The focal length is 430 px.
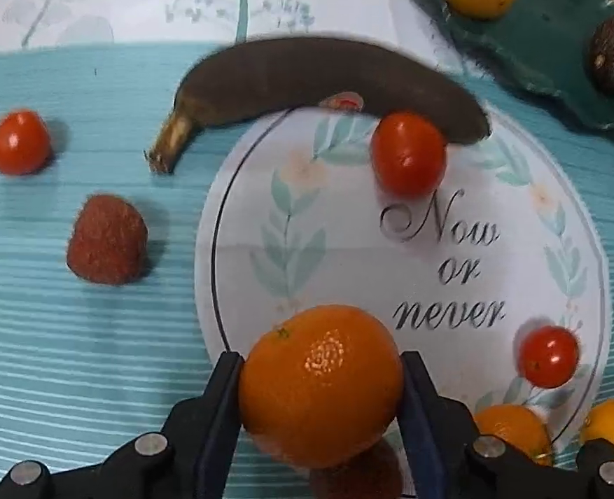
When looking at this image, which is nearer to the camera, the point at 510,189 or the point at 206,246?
the point at 206,246

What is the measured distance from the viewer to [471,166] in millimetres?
197

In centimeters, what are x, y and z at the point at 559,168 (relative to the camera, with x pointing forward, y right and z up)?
(20.9, 14.2, 4.6)

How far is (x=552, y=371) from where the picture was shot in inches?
5.74

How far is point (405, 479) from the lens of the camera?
0.464 ft

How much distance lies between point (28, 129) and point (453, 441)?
182 millimetres

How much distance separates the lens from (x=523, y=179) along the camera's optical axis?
201 millimetres

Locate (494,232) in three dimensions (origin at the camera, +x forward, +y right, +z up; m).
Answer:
(0.186, 0.087, 0.008)

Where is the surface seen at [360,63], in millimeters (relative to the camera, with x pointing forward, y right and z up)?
(170, 22, 79)

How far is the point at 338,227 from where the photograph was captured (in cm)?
17.4

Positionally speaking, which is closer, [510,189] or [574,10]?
[510,189]

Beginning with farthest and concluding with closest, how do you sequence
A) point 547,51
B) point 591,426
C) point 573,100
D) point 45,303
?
point 547,51 → point 573,100 → point 45,303 → point 591,426

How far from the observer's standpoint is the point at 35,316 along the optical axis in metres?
0.14

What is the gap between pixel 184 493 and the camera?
0.227 feet

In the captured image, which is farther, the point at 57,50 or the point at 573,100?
the point at 573,100

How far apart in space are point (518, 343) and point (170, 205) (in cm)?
15.8

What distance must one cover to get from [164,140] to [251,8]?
4.25 inches

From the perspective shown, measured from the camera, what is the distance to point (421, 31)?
0.23 metres

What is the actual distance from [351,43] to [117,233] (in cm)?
12.4

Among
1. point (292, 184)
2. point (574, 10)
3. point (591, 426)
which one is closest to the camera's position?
point (591, 426)

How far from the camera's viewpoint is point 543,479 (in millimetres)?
68

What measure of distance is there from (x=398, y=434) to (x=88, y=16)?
262mm

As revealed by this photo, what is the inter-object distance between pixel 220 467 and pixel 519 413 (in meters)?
0.11
